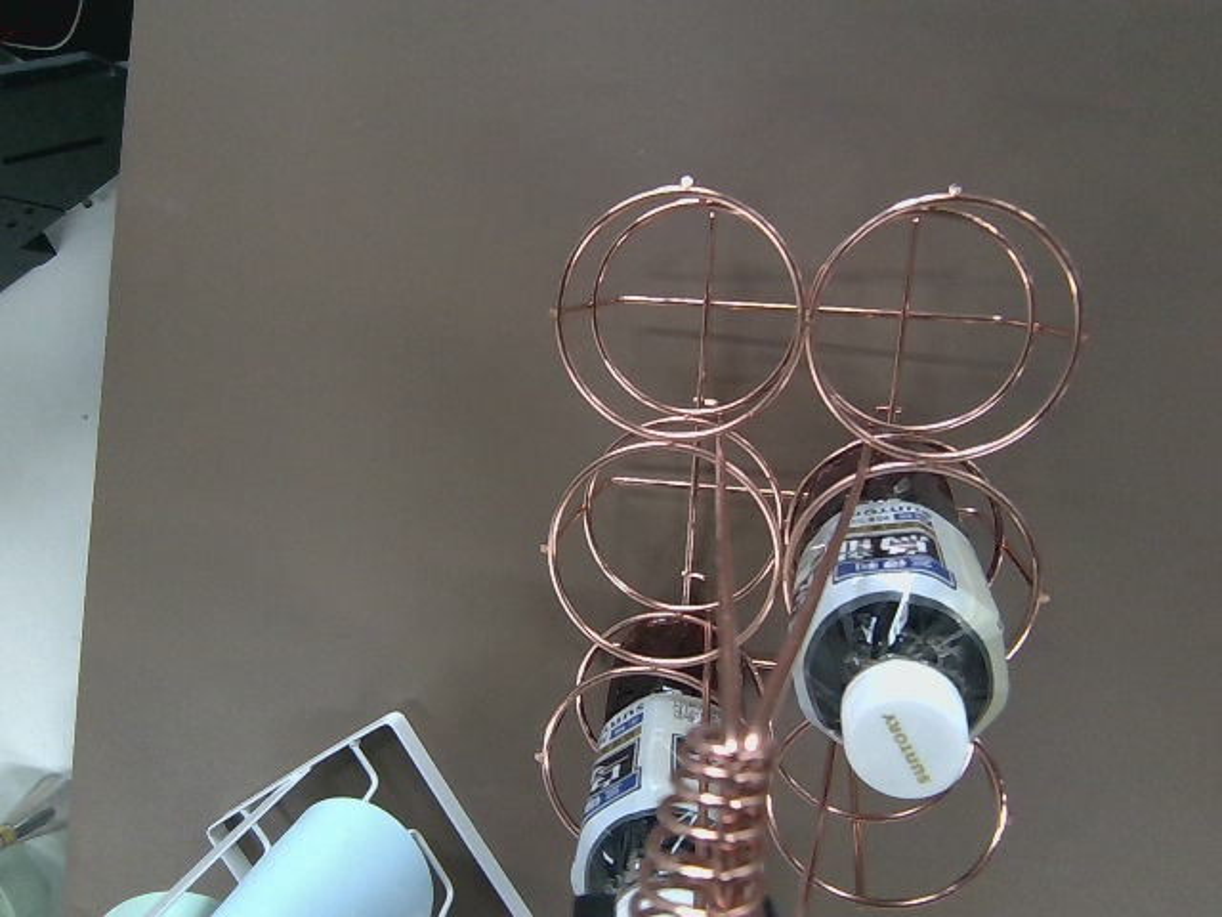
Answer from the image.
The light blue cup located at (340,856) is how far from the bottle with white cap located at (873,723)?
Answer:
235 mm.
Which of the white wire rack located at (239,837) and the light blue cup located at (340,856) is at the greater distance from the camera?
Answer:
The white wire rack.
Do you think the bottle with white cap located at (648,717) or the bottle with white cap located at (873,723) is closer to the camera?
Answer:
The bottle with white cap located at (873,723).
